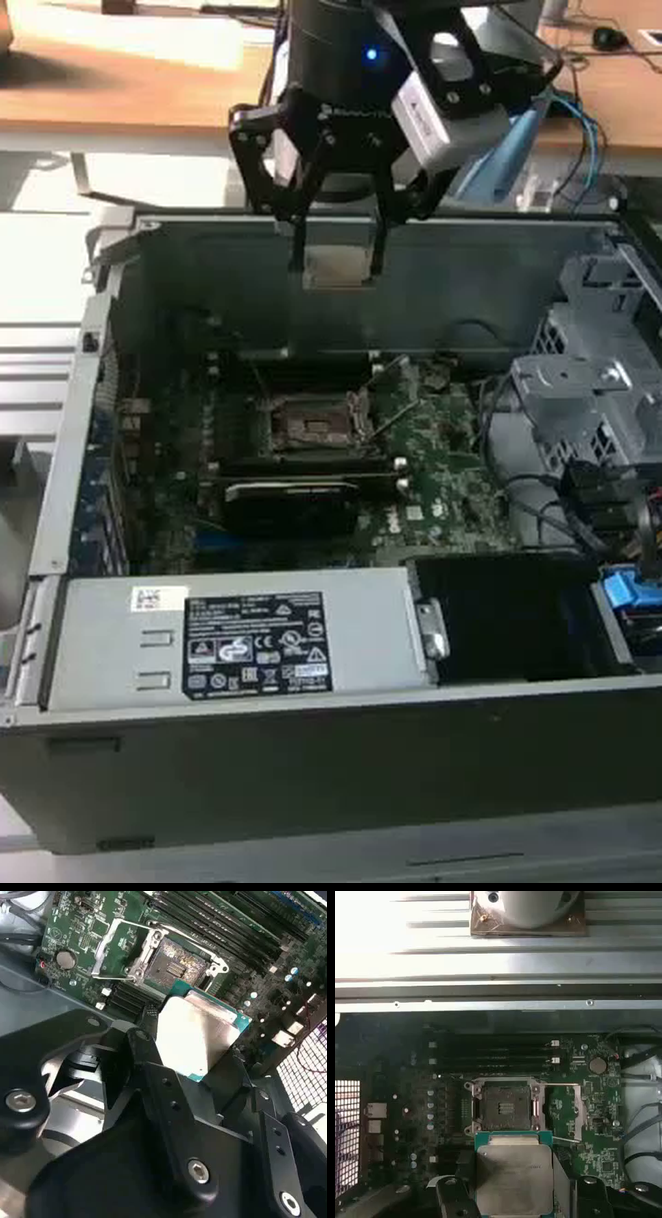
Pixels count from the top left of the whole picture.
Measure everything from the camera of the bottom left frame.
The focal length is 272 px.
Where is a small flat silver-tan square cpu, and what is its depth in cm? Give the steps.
Location: (196, 1037)
Opposite edges: (158, 1014), (225, 1051)
Apparent span = sqrt((225 - 158)^2 + (1051 - 1014)^2) = 77 px
True span ≈ 4.2 cm
Distance = focal length * true span / apparent span = 272 * 4.2 / 77 = 14.8 cm
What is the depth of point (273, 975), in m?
0.305
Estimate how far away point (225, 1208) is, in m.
0.064
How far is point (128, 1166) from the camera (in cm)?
6.3
